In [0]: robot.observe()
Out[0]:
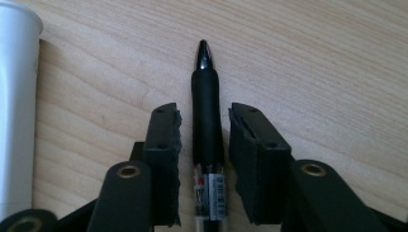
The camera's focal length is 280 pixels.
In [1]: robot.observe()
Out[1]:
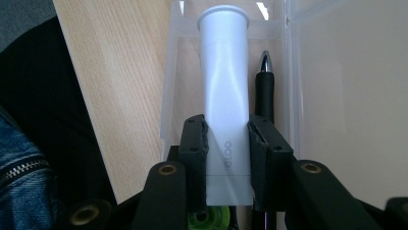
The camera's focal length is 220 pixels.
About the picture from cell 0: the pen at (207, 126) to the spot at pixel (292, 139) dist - 0.05 m
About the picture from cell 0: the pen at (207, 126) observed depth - 0.09 m
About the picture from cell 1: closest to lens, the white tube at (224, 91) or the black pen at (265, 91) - the white tube
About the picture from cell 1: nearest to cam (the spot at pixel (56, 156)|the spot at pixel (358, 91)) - the spot at pixel (358, 91)
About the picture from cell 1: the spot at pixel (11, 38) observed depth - 0.87 m
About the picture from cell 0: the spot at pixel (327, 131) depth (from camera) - 0.12 m
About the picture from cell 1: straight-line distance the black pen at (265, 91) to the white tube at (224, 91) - 0.05 m
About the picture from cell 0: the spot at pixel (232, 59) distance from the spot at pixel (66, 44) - 0.08 m
